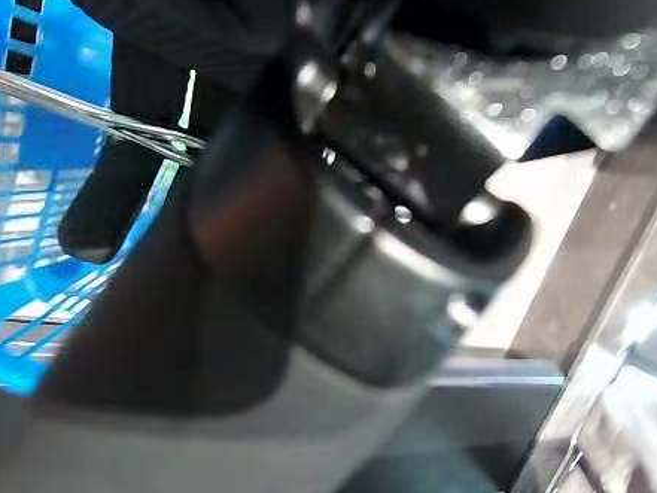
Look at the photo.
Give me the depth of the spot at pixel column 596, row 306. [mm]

About 936 millimetres.

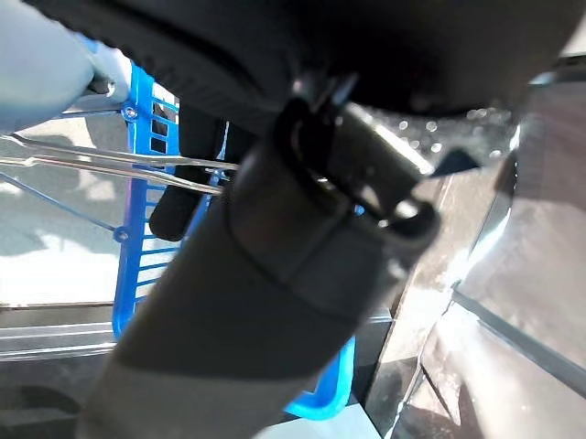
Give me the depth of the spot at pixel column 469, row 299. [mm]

About 704 millimetres.

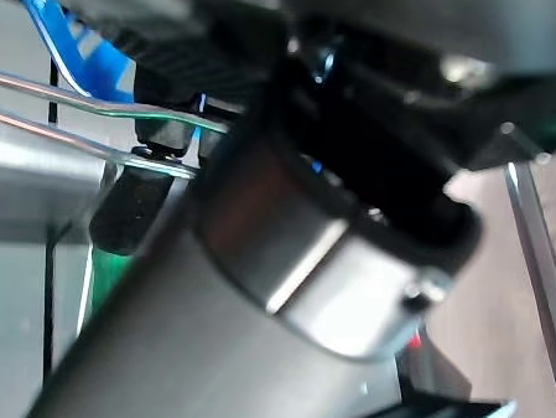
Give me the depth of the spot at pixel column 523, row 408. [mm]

About 910 millimetres.

